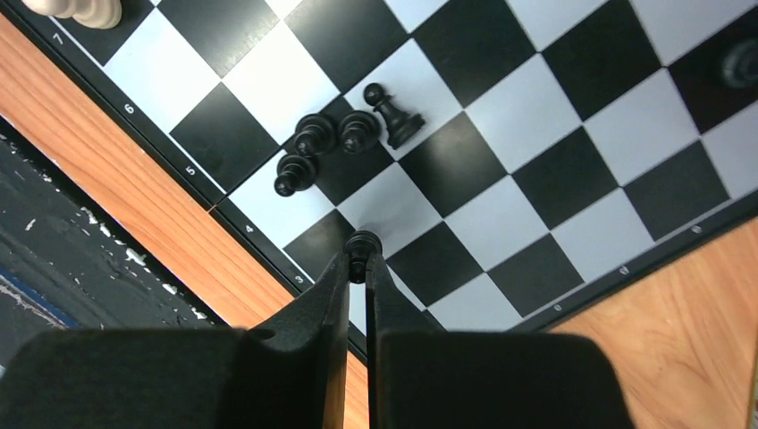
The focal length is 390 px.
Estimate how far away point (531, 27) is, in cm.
13.0
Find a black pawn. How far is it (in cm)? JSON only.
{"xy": [403, 122], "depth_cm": 13.2}
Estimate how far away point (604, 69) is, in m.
0.13
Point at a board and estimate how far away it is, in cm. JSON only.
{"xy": [575, 170], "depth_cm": 14.8}
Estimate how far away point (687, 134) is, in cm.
14.2
